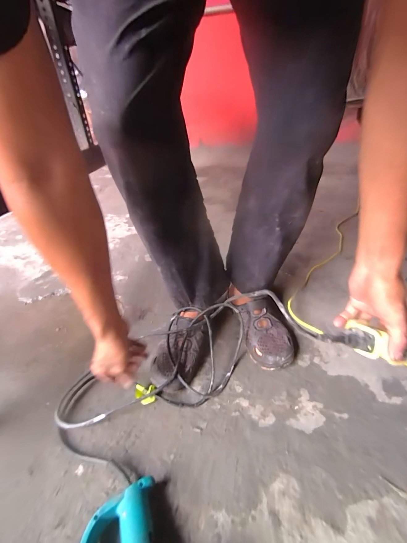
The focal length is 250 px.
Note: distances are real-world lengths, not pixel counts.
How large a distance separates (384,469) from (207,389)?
1.049 feet

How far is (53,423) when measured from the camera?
482mm

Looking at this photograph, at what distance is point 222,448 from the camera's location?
44.1 cm

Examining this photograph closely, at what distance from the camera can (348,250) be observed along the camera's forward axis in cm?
91.2

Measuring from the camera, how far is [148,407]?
503 mm

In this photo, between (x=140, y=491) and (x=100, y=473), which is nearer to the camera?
(x=140, y=491)

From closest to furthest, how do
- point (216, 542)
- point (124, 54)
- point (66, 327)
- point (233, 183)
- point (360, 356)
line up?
point (124, 54), point (216, 542), point (360, 356), point (66, 327), point (233, 183)

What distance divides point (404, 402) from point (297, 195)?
0.454 meters

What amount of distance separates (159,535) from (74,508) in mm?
139

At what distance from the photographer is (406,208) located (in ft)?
0.975

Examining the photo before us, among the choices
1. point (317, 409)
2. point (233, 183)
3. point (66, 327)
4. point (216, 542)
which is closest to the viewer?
point (216, 542)

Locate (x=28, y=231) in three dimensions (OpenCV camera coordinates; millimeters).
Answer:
(-190, -43, 266)

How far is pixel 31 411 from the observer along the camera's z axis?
1.658 ft

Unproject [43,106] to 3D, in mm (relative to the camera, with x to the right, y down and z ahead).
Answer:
(-138, -142, 211)

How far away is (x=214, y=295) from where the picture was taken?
1.905 ft

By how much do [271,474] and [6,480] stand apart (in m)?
0.442

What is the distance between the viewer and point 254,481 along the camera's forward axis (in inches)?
15.45

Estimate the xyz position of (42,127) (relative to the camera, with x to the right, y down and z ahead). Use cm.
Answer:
(-14.3, -12.8, 21.7)

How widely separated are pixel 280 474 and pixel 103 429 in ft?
1.067

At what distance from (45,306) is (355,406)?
0.866m

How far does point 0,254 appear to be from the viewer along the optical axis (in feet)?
3.365

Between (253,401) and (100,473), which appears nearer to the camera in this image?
(100,473)

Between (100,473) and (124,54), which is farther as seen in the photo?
(100,473)
